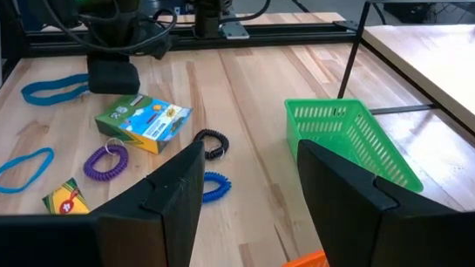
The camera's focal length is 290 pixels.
Q: When the purple coil at (98, 175) is pulled away from the blue coil at (213, 176), which side of the purple coil at (98, 175) goes last, right or left? Answer in JSON.
A: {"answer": "right"}
Q: To push the purple coil at (98, 175) off the farther of the photo's left and right edges, which side of it do I poke, left or right? Answer in JSON.
A: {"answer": "left"}
